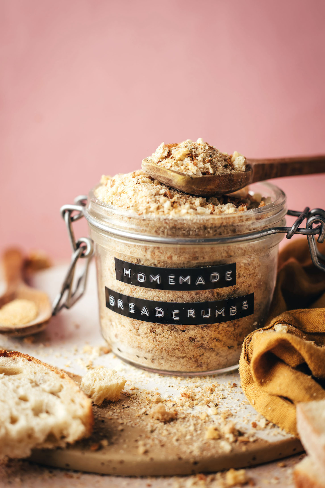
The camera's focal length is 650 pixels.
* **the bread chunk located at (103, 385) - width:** 2.0 centimetres.
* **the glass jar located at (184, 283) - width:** 8.5 centimetres.
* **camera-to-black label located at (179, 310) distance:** 29.4 centimetres.
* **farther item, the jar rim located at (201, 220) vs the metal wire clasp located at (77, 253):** The metal wire clasp.
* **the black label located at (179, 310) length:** 6.7 centimetres.
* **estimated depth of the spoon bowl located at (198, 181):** 29.3 centimetres.
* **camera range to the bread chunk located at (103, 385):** 28.9 centimetres.
